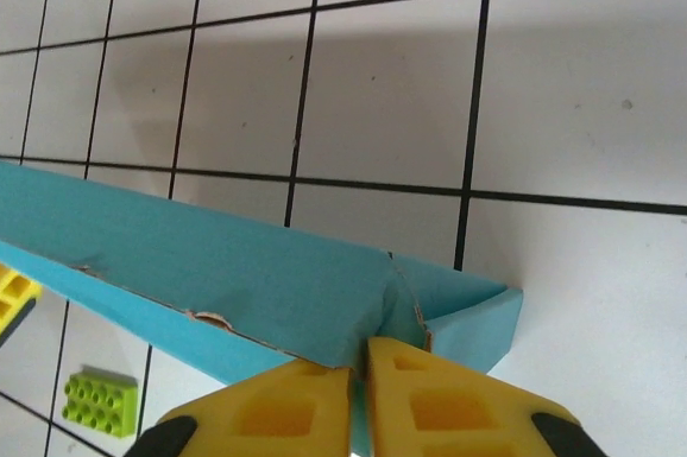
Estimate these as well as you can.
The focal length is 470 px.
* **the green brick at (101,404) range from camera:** 0.313 metres
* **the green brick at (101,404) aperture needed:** 0.034 metres
